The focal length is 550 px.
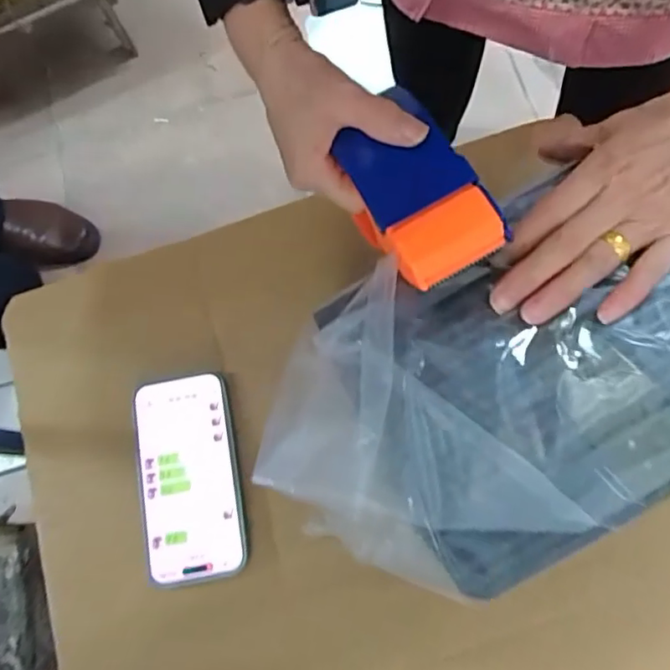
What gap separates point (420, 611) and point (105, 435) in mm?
289

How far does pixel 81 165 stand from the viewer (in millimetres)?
952

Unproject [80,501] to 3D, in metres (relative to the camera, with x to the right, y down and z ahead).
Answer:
(-0.203, 0.133, 0.443)

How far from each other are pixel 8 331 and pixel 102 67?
2.423 ft

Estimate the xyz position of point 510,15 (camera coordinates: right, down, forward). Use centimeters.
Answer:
(15.2, -27.7, 48.1)

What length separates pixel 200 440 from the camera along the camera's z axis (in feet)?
1.456

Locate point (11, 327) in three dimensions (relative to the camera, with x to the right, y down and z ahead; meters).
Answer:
(-0.280, -0.006, 0.479)

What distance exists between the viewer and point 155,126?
0.978 metres

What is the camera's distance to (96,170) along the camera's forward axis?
3.116ft

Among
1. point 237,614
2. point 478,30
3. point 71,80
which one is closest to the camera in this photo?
point 237,614

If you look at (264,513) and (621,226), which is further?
(264,513)

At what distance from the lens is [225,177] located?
94.0cm

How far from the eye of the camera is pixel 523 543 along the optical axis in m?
0.290

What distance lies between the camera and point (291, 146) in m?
0.342

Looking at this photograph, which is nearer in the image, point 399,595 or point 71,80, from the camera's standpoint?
point 399,595

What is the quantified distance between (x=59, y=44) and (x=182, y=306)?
2.742 feet

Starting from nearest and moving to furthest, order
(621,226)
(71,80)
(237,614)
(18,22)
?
(621,226) → (237,614) → (18,22) → (71,80)

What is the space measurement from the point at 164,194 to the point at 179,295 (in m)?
0.519

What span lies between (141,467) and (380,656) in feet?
0.768

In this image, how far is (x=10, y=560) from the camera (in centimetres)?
68.8

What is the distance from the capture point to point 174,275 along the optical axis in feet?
1.592

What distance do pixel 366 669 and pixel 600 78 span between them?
0.625 meters

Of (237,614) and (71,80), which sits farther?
(71,80)
